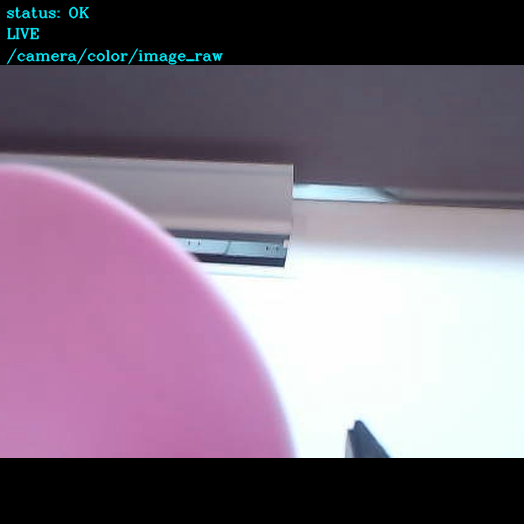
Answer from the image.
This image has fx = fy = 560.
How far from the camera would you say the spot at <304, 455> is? 30.1cm
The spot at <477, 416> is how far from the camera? 32.4cm
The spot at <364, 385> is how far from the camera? 34.7cm
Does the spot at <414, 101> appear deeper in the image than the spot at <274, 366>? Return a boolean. True
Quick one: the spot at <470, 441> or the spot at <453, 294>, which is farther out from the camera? The spot at <453, 294>
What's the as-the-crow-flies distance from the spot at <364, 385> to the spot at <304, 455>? 6.6cm
